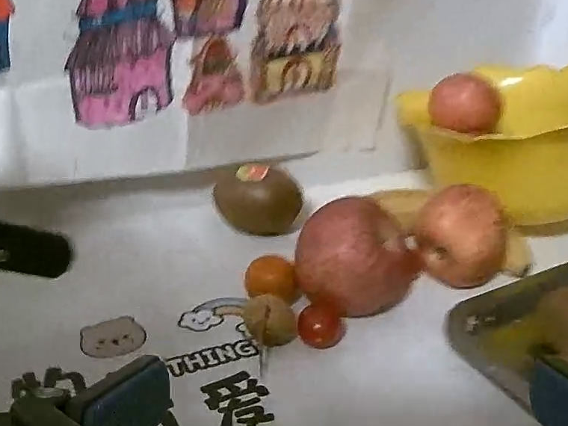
Swiping on a touchscreen showing this image from the brown kiwi straight over to the pinkish-red apple, would the swipe go left or right? -> right
If you're looking at the pinkish-red apple in the image and want to look at the brown kiwi next, which way do you shift your gaze, right or left? -> left
